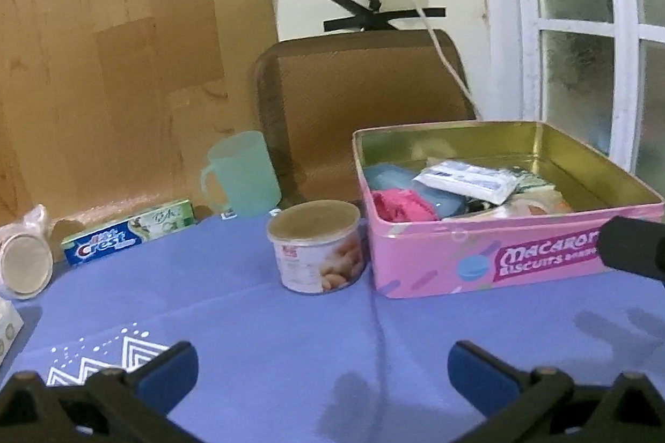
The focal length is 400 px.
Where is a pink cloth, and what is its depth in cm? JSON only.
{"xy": [397, 204], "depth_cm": 36.2}
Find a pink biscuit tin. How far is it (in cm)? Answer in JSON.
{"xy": [418, 259], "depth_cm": 30.6}
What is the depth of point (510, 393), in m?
0.093
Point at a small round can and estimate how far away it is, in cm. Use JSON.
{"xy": [316, 240], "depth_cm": 32.2}
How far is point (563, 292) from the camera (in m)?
0.302
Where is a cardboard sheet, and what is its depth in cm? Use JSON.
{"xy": [78, 80], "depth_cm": 45.3}
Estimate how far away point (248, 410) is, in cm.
24.3
